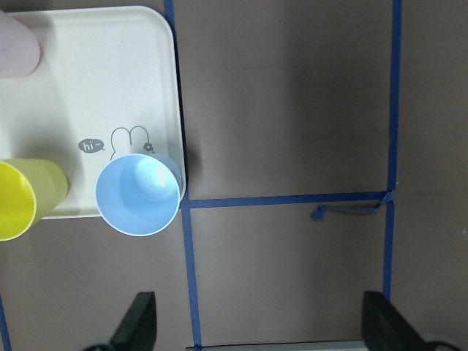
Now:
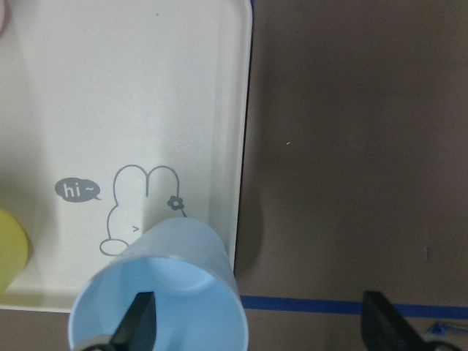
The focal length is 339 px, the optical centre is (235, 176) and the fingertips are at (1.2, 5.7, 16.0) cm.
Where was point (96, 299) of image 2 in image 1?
[108, 193]
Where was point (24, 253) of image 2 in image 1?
[65, 187]
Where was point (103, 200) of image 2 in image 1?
[106, 150]
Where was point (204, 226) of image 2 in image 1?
[164, 156]
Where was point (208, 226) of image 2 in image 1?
[169, 158]
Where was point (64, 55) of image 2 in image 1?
[74, 70]
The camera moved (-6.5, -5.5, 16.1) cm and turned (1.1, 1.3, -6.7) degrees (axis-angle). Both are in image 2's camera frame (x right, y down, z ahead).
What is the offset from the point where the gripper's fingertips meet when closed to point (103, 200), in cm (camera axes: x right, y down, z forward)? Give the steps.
Match in image 1: (106, 150)
Lens distortion: small
Without the rotation = (106, 150) rotated by (-1.1, -1.3, 6.7) degrees = (101, 141)
Parallax in y = 141 - 200 = -59 px
Pixels from centre = 141 - 176 = -35 px
Depth = (focal length * move down - pixels from centre * move ahead) / parallax = (339 * (-5.5) - (-35) * 16.1) / (-59) = (-1864.5 - (-563.5)) / (-59) = -1301 / (-59) = 22.1 cm
Right of the camera = (x - centre x) * depth / focal length = (103 - 235) * 22.1 / 339 = -8.6 cm
Down from the camera = (y - centre y) * depth / focal length = (200 - 176) * 22.1 / 339 = 1.6 cm
From the fingertips = (right, down, depth) - fingertips = (-8.6, 1.6, 22.1) - (1.2, 5.7, 16.0) = (-9.8, -4.1, 6.1) cm
Between the fingers? no
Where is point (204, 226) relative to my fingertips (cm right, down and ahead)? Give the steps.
Match in image 1: (164, 156)
Lens distortion: small
Without the rotation = (164, 156) rotated by (-1.1, -1.3, 6.7) degrees = (158, 154)
Parallax in y = 154 - 226 = -72 px
Pixels from centre = 154 - 176 = -22 px
Depth = (focal length * move down - pixels from centre * move ahead) / parallax = (339 * (-5.5) - (-22) * 16.1) / (-72) = (-1864.5 - (-354.2)) / (-72) = -1510.3 / (-72) = 21.0 cm
Right of the camera = (x - centre x) * depth / focal length = (204 - 235) * 21.0 / 339 = -1.9 cm
Down from the camera = (y - centre y) * depth / focal length = (226 - 176) * 21.0 / 339 = 3.1 cm
From the fingertips = (right, down, depth) - fingertips = (-1.9, 3.1, 21.0) - (1.2, 5.7, 16.0) = (-3.1, -2.6, 5.0) cm
Between the fingers? no
